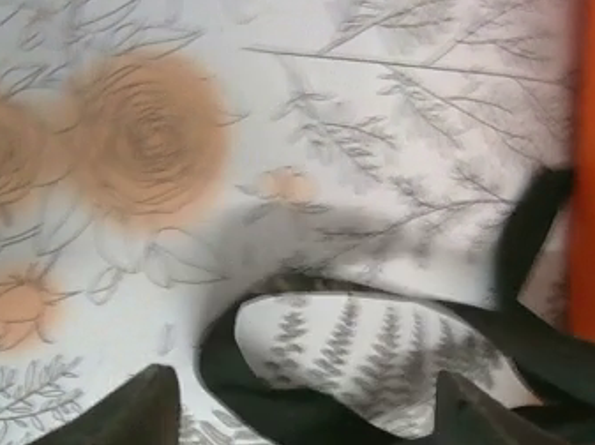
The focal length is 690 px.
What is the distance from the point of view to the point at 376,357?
0.23 meters

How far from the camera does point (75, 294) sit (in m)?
0.18

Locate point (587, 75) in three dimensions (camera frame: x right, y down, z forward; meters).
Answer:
(0.106, -0.054, 0.259)

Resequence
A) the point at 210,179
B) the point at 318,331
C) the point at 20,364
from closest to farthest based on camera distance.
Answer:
the point at 20,364
the point at 210,179
the point at 318,331

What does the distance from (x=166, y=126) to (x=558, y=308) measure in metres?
0.18

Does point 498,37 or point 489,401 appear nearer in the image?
point 489,401

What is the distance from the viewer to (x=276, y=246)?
209mm

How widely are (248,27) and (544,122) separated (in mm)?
125

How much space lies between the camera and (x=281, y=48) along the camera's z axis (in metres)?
0.20

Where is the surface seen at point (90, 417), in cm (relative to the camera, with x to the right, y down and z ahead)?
(-3.4, 3.2, 11.0)

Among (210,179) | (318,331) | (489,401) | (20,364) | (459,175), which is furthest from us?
(459,175)

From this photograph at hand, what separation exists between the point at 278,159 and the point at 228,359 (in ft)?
0.20

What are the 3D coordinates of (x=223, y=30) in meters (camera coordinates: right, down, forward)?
(-0.020, -0.051, 0.192)

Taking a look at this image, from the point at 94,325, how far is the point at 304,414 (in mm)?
74

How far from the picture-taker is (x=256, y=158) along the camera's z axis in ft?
0.66

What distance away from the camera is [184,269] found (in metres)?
0.20

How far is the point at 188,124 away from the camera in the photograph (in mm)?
190

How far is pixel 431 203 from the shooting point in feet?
0.78

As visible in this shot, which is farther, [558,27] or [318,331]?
[558,27]

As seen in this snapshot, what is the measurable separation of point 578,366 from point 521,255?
0.05m

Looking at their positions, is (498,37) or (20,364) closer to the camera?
(20,364)

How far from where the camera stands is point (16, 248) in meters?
0.17
